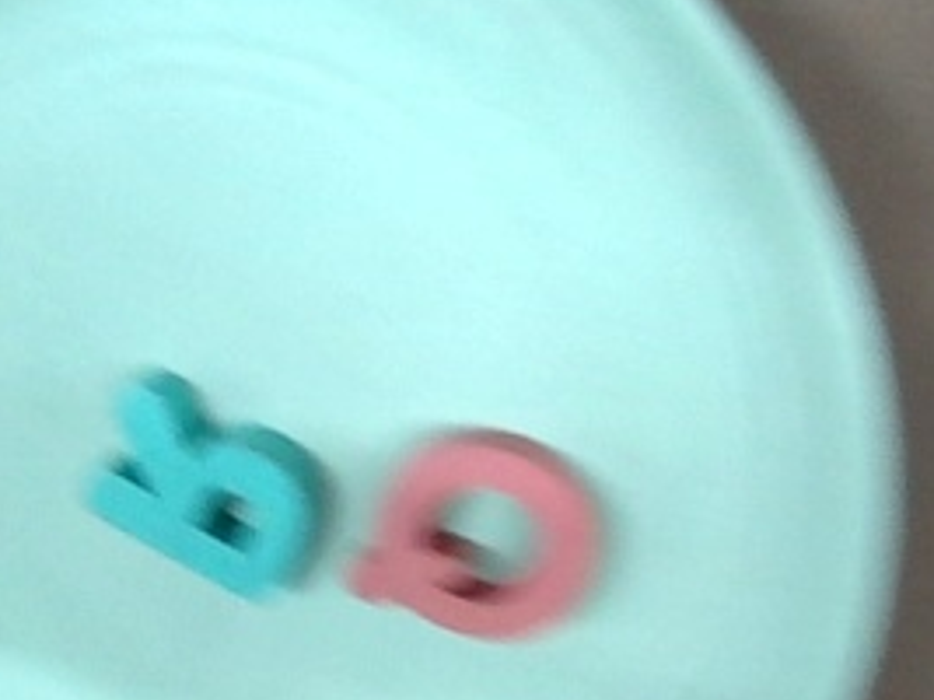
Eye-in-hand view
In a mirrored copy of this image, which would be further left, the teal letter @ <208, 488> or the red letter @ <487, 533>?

The red letter

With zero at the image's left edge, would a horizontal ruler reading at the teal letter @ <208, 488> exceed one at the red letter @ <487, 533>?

No

